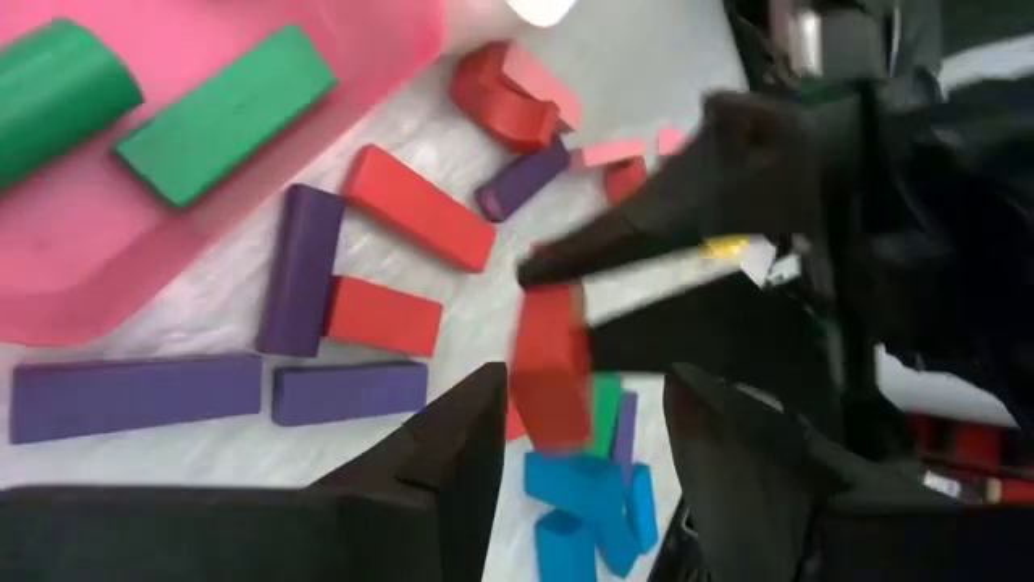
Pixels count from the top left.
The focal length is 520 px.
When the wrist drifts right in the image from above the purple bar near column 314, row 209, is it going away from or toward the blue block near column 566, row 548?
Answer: toward
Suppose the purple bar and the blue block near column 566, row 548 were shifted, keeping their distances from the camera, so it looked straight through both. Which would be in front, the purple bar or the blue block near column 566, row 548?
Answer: the purple bar
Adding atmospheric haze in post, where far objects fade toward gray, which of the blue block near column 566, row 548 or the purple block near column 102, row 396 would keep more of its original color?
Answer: the purple block
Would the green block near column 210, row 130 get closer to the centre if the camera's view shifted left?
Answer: yes
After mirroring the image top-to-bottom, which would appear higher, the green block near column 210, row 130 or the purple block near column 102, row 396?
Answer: the purple block
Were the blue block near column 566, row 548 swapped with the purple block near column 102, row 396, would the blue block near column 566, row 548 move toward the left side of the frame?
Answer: yes
